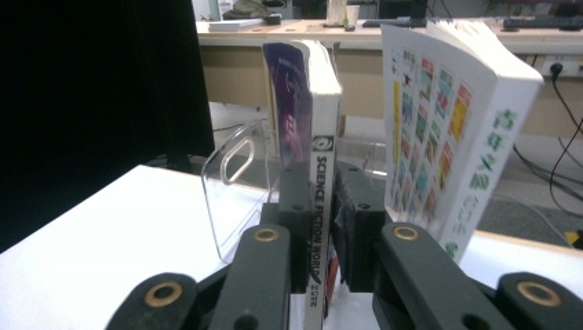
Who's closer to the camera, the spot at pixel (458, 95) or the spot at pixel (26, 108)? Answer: The spot at pixel (458, 95).
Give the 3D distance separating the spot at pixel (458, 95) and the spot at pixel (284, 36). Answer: ~4.9 ft.
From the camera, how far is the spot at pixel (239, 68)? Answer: ~5.7 ft.
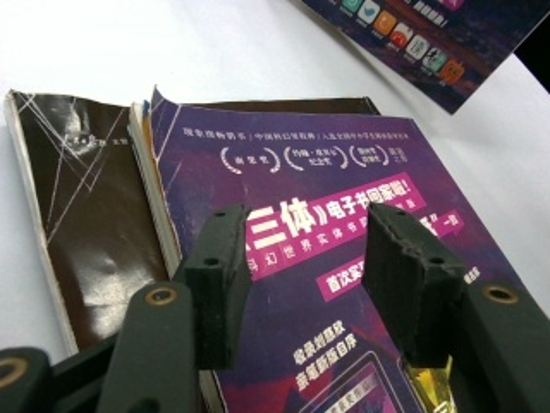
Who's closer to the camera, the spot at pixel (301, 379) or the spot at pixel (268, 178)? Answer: The spot at pixel (301, 379).
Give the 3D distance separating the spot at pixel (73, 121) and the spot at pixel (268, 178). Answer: ~0.3 ft.
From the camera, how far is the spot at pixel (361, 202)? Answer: ~0.6 ft.
